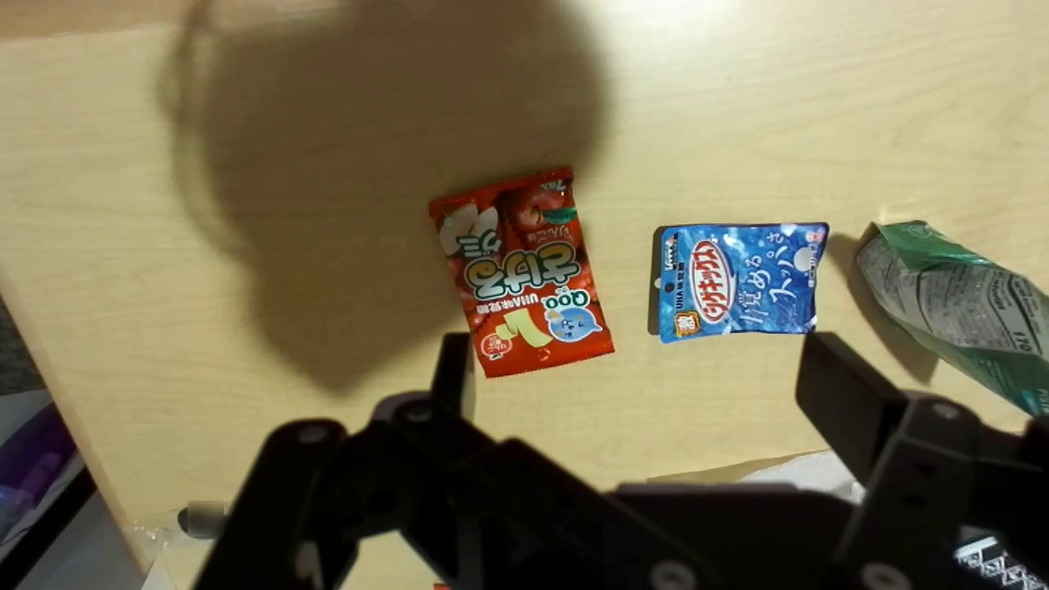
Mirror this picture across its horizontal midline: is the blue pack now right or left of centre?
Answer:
right
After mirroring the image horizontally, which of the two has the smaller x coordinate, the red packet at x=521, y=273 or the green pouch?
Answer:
the green pouch
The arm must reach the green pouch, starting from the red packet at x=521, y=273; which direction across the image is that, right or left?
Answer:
right
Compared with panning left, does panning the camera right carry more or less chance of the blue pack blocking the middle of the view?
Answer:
more
